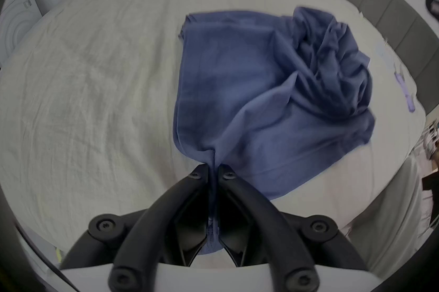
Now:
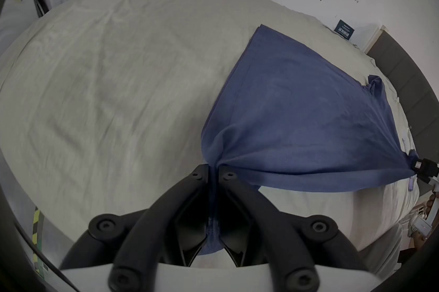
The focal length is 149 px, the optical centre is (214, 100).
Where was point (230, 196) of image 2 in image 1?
on the gripper
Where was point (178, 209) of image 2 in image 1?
on the gripper
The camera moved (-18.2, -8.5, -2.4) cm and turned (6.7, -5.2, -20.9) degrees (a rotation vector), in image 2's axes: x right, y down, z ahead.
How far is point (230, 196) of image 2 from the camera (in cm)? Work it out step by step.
Same point in image 1: it moves with the camera, so can't triangulate
Estimated depth ≈ 7.0 cm
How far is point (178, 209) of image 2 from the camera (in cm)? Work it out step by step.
Same point in image 1: it moves with the camera, so can't triangulate
Estimated depth ≈ 5.7 cm
